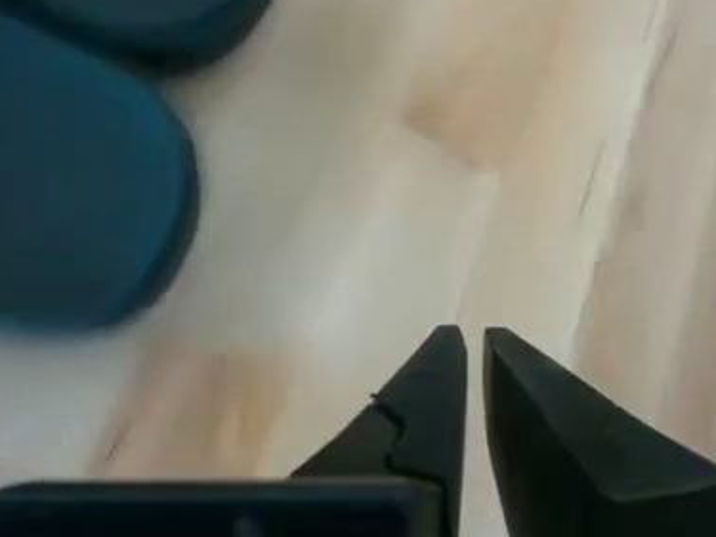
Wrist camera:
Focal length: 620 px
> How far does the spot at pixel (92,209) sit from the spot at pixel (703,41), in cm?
25.6 cm
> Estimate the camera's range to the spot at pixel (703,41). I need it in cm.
25.8 cm
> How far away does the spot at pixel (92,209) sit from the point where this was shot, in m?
0.154 m
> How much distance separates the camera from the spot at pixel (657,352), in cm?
22.9 cm
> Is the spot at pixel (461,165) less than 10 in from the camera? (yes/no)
yes
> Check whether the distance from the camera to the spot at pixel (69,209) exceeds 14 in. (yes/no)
no
